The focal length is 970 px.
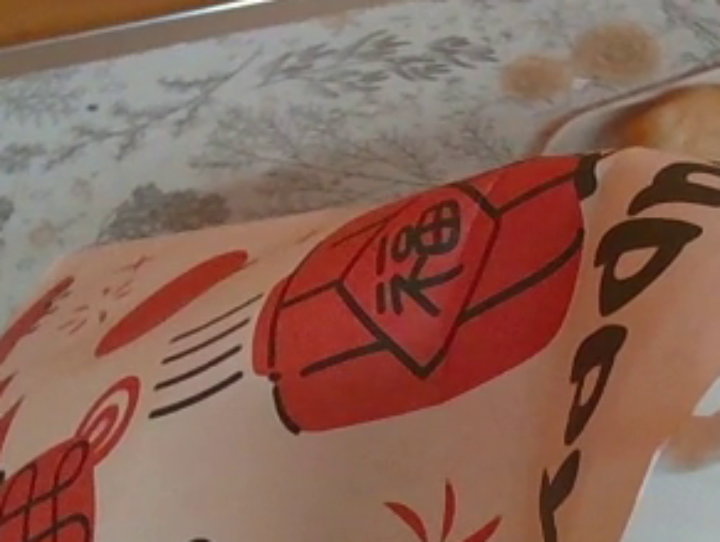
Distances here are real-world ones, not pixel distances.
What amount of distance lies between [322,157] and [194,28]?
112 mm

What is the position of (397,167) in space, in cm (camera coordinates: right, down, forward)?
(1.7, -4.4, 41.8)

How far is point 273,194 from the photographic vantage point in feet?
1.383

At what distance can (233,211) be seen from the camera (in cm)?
42.0

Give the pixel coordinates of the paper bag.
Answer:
(305,468)

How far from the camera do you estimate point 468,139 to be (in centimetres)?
41.9

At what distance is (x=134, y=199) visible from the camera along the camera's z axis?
1.422 feet

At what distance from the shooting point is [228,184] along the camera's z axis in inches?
16.88

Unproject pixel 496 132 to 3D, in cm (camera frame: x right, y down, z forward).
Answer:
(6.0, -6.0, 41.9)

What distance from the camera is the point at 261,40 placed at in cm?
47.3

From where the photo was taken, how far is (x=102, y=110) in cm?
46.5

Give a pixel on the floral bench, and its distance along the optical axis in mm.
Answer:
(33,196), 444 mm

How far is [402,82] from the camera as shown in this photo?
1.454ft

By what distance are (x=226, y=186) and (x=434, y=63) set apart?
0.109 metres
